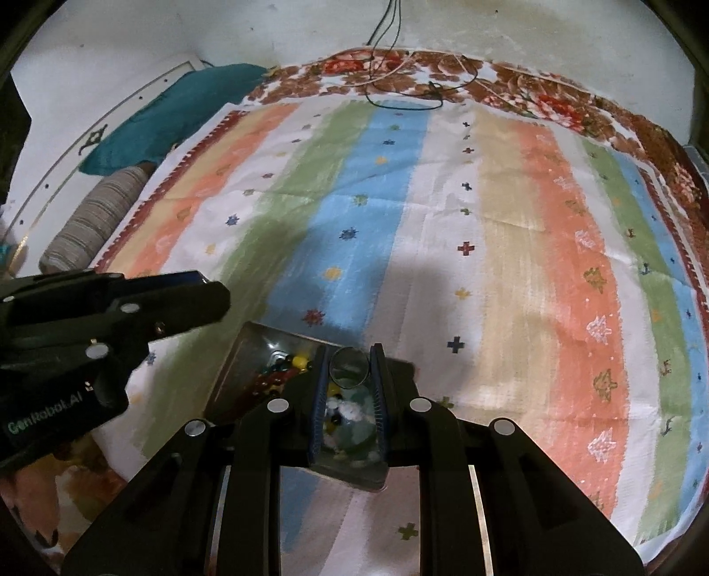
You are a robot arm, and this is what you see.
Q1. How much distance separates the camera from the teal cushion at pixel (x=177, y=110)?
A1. Roughly 558 millimetres

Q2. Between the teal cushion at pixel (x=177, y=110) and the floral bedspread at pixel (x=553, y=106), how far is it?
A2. Roughly 1087 millimetres

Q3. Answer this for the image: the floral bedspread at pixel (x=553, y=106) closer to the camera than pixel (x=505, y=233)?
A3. No

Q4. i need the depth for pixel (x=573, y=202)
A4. Roughly 314 millimetres

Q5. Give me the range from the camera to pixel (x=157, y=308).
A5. Roughly 77 millimetres

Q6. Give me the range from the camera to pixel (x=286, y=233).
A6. Roughly 346 millimetres

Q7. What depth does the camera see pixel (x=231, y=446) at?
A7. Roughly 61 millimetres

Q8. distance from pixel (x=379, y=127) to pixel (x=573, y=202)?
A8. Roughly 383 millimetres

